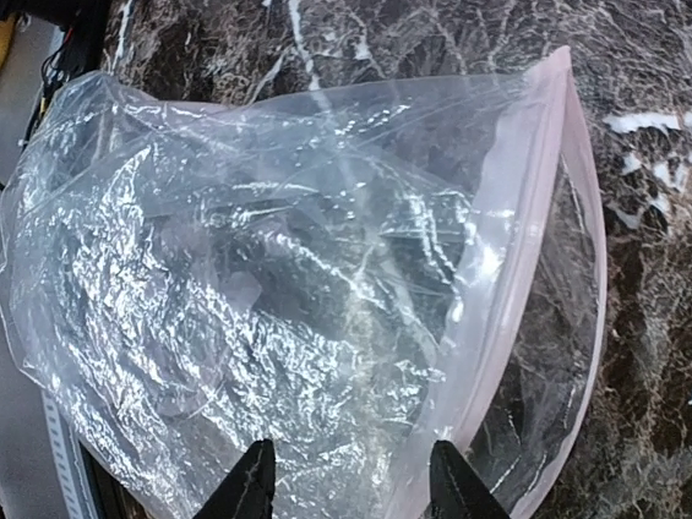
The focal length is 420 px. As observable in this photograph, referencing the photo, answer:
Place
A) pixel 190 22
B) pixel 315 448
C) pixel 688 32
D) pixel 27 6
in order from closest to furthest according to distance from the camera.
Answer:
1. pixel 688 32
2. pixel 315 448
3. pixel 190 22
4. pixel 27 6

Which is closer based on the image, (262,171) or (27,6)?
(262,171)

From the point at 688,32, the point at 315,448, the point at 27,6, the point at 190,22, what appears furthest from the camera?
the point at 27,6

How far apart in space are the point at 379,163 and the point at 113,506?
30.4 cm

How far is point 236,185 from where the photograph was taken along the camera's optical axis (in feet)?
0.56

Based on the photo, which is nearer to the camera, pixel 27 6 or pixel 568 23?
pixel 568 23

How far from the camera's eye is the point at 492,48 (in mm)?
129

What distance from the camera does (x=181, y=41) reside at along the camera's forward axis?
0.21 metres

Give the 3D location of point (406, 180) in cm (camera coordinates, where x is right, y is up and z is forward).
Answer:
(2.1, 2.7, 14.4)

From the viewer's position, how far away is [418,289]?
0.461ft

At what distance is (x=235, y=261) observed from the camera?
0.562 ft

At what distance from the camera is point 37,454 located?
1.051 ft

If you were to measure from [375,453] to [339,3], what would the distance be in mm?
186

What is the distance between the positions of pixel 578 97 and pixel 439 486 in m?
0.12

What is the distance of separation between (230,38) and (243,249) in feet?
0.38

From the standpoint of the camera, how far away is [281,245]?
0.16 metres

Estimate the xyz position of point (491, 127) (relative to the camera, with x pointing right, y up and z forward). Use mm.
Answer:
(48, 43, 128)

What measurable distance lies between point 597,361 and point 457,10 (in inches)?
5.22

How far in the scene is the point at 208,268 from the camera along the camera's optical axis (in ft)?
0.58

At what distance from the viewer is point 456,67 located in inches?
5.35

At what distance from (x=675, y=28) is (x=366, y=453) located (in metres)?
0.19

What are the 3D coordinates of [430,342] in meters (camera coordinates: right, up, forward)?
(0.028, -0.028, 0.137)

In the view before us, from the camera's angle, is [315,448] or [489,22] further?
[315,448]
